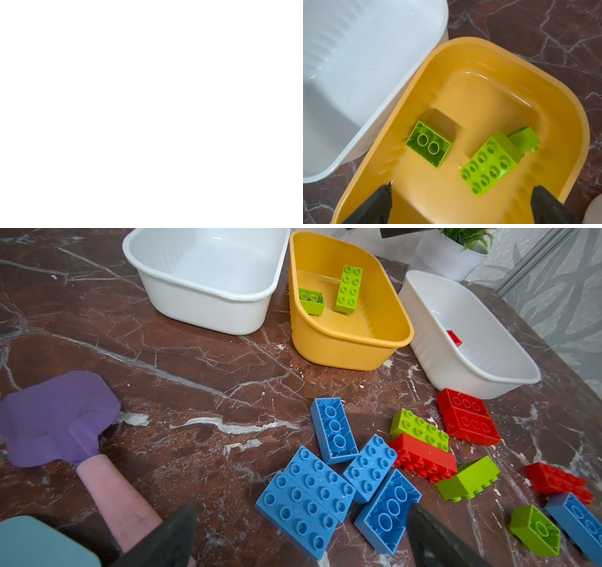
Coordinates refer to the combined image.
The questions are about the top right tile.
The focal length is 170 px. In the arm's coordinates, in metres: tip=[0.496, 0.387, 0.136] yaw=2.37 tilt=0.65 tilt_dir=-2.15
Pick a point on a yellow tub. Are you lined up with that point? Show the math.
Yellow tub: at (569, 113)
Spot straight below the gripper: (468, 162)
Gap right in the image ~ 0.093 m
Gap up in the image ~ 0.046 m
Image right, in the arm's axes = (cos(yaw), sin(yaw)) = (cos(2.37), sin(2.37)) = (-0.717, 0.697)
Image up, in the arm's axes = (-sin(yaw), cos(yaw)) = (-0.697, -0.717)
Move = gap right * image right + gap up * image up = 0.093 * (-0.717, 0.697) + 0.046 * (-0.697, -0.717) = (-0.099, 0.032) m
Target = tip + move = (0.496, 0.387) + (-0.099, 0.032) = (0.397, 0.419) m
Distance to move = sqrt((-0.099)**2 + 0.032**2) = 0.104 m
Lined up (within 0.02 m)? 0.104 >= 0.02, so no
